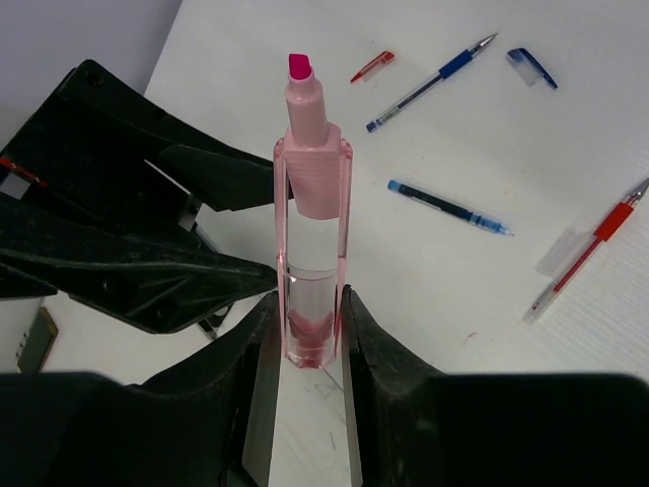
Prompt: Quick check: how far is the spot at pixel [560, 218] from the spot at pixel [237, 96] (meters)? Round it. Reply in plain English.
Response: The direct distance between the spot at pixel [560, 218] and the spot at pixel [237, 96] works out to 0.39 meters.

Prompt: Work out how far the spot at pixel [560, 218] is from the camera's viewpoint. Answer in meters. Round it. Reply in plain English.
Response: The spot at pixel [560, 218] sits 0.31 meters from the camera.

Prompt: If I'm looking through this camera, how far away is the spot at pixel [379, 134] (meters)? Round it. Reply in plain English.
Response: The range from the camera to the spot at pixel [379, 134] is 0.40 meters.

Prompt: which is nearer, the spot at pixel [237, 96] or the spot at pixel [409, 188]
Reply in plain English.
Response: Weighing the spot at pixel [237, 96] against the spot at pixel [409, 188] for camera distance, the nearer is the spot at pixel [409, 188].

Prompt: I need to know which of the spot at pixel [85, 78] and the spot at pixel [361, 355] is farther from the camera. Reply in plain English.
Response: Between the spot at pixel [85, 78] and the spot at pixel [361, 355], the more distant from the lens is the spot at pixel [85, 78].

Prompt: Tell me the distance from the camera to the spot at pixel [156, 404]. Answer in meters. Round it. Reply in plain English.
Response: The camera depth at the spot at pixel [156, 404] is 0.04 meters.

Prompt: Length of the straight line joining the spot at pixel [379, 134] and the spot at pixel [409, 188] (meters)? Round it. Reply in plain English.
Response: Going straight from the spot at pixel [379, 134] to the spot at pixel [409, 188] covers 0.07 meters.

